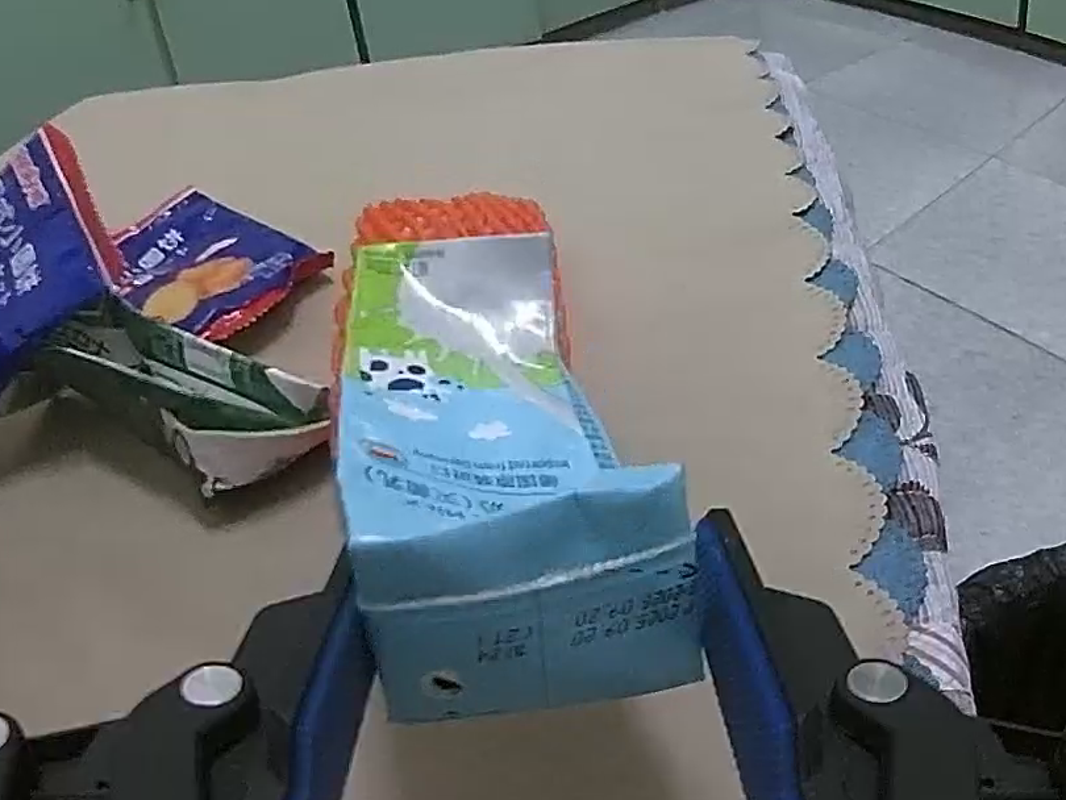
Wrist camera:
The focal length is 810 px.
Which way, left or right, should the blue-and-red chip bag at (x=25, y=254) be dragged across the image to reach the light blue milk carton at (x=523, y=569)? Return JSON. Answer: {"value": "right"}
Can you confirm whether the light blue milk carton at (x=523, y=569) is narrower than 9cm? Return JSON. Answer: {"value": true}
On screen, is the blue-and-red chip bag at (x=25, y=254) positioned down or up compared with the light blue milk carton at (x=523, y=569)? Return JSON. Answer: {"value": "up"}
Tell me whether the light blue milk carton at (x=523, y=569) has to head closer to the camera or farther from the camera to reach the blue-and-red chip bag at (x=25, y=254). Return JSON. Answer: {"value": "farther"}
